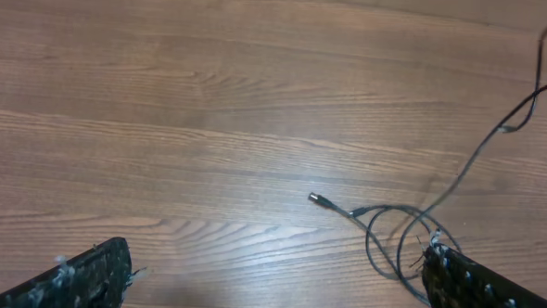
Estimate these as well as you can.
depth at the spot at pixel (x=365, y=211): 52 centimetres
the spot at pixel (x=420, y=165) range from camera: 57 centimetres
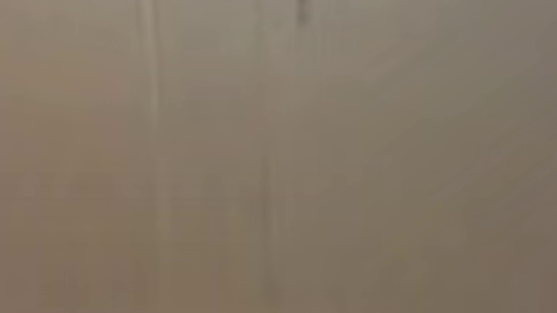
depth at the spot at pixel (x=534, y=107): 64 centimetres
the spot at pixel (x=490, y=66) range from camera: 64 centimetres
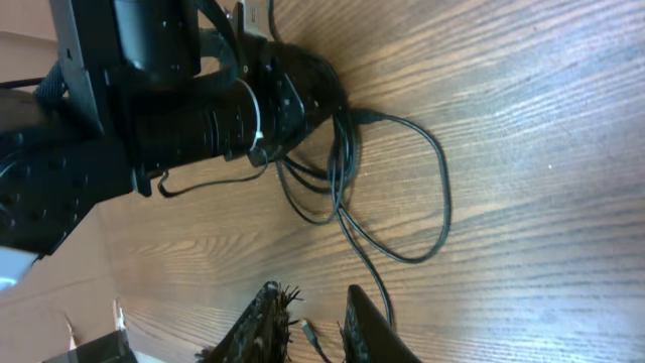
depth at the spot at pixel (x=380, y=253): 34 centimetres
the spot at pixel (x=131, y=158) range from camera: 19 centimetres
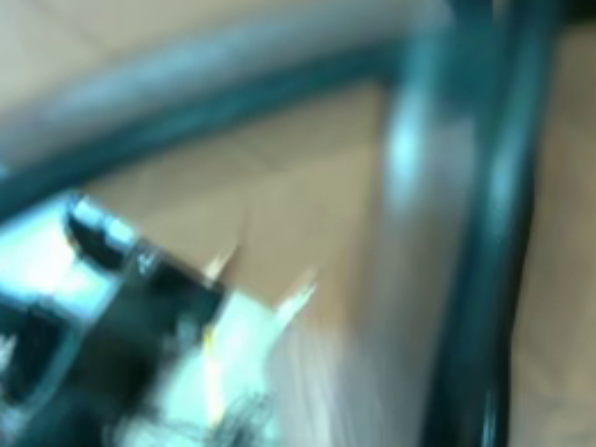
depth at the spot at pixel (x=317, y=425): 74 centimetres
the spot at pixel (x=131, y=221) range from camera: 89 centimetres
